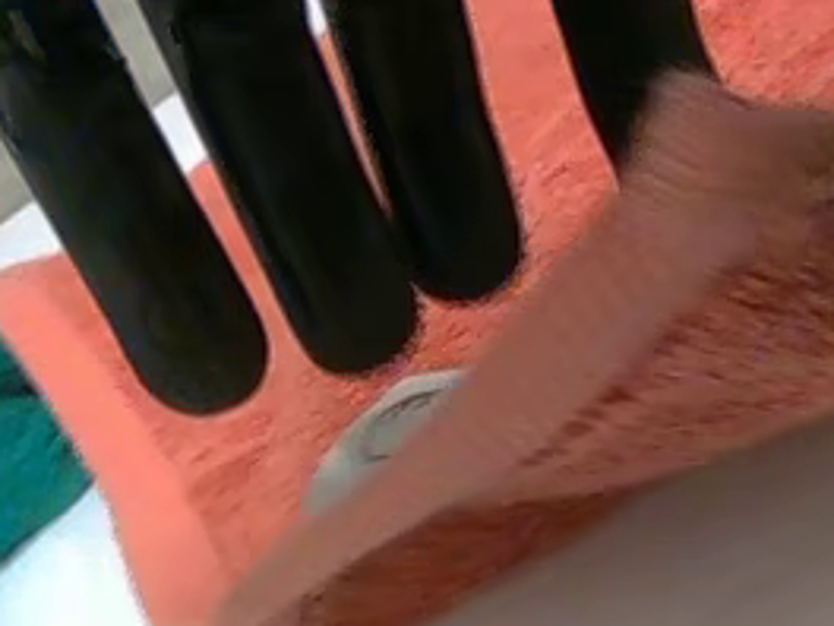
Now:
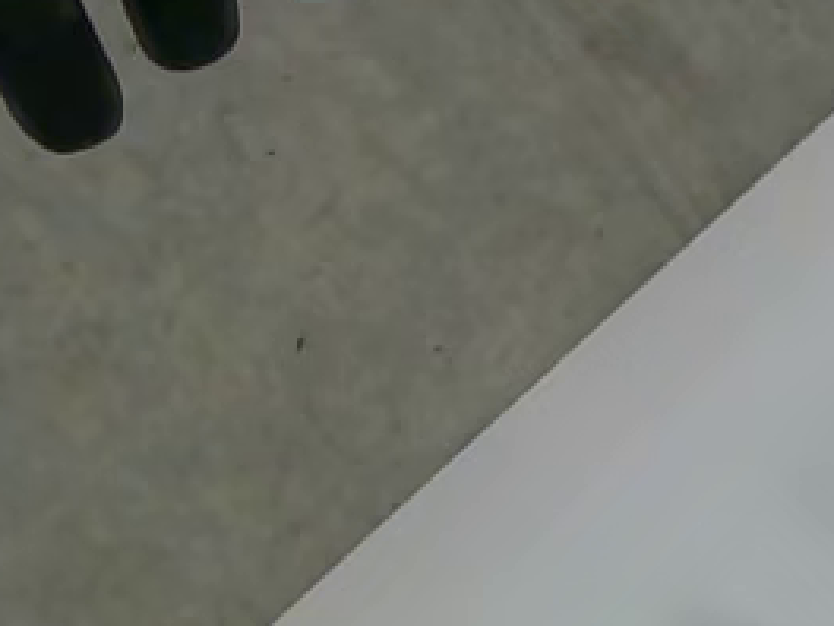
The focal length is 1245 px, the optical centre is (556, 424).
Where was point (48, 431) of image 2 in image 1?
out of view
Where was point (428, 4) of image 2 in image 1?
out of view
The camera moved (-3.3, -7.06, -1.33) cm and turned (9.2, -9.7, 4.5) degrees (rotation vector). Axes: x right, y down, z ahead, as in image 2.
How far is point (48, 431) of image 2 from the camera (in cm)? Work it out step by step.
Match in image 1: out of view, so can't triangulate
Depth ≈ 61.2 cm
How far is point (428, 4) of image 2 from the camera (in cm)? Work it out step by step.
Match in image 1: out of view, so can't triangulate
Depth ≈ 63.6 cm
